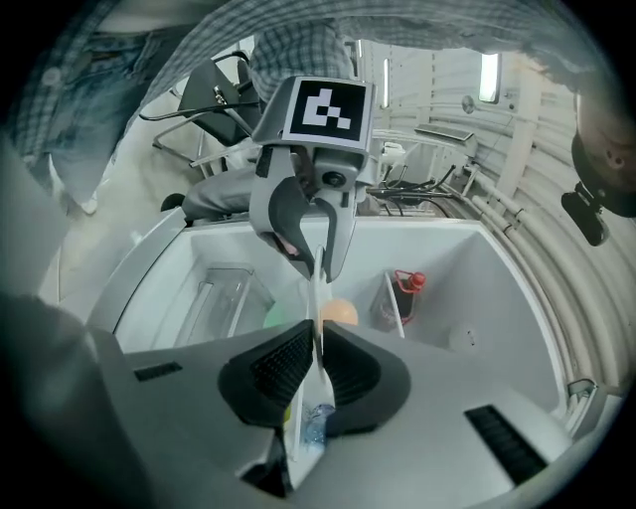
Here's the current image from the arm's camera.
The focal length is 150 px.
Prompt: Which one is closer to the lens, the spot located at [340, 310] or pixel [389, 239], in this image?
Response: The spot located at [340, 310].

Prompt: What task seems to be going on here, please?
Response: Handling a thin item over a white bin with grippers

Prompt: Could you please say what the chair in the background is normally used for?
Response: Sitting on

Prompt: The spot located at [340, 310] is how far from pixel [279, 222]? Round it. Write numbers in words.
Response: Four inches.

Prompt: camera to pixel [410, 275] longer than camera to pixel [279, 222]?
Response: Yes.

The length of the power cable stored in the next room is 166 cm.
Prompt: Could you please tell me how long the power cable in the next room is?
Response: The power cable in the next room is 166 cm long.

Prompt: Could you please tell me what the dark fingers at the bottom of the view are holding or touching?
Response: They appear to be holding a thin, whitish, flat piece.

